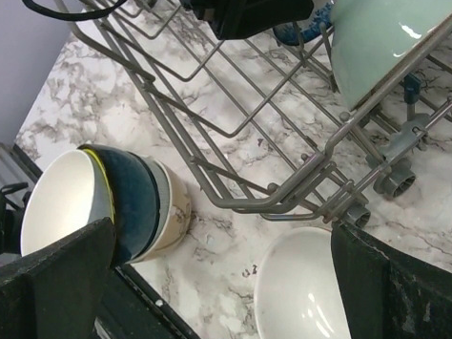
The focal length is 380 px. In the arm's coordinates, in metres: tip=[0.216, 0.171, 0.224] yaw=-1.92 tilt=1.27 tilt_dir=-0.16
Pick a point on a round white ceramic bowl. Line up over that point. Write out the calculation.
Round white ceramic bowl: at (300, 316)
Going straight down, the gripper lands at: (361, 274)
Offset right in the image ≈ -0.044 m
Offset up in the image ≈ -0.033 m
Image right, in the arm's axes = (cos(yaw), sin(yaw)) = (cos(-1.92), sin(-1.92)) = (-0.342, -0.940)
Image up, in the arm's axes = (-sin(yaw), cos(yaw)) = (0.940, -0.342)
Move = offset right * image right + offset up * image up = -0.044 * (-0.342, -0.940) + (-0.033) * (0.940, -0.342) = (-0.016, 0.053) m
Goal = tip + move = (0.216, 0.171) + (-0.016, 0.053) = (0.200, 0.224) m
Distance to move = sqrt((-0.016)^2 + 0.053^2) = 0.055 m
Lined up before moving (within 0.02 m)? 0.055 >= 0.02, so no
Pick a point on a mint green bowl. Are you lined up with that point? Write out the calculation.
Mint green bowl: at (396, 3)
Going straight down, the gripper lands at: (361, 274)
Offset right in the image ≈ 0.075 m
Offset up in the image ≈ 0.137 m
Image right, in the arm's axes = (cos(yaw), sin(yaw)) = (cos(-1.92), sin(-1.92)) = (-0.342, -0.940)
Image up, in the arm's axes = (-sin(yaw), cos(yaw)) = (0.940, -0.342)
Move = offset right * image right + offset up * image up = 0.075 * (-0.342, -0.940) + 0.137 * (0.940, -0.342) = (0.103, -0.117) m
Goal = tip + move = (0.216, 0.171) + (0.103, -0.117) = (0.319, 0.054) m
Distance to move = sqrt(0.103^2 + (-0.117)^2) = 0.156 m
Lined up (within 0.02 m)? 0.156 >= 0.02, so no
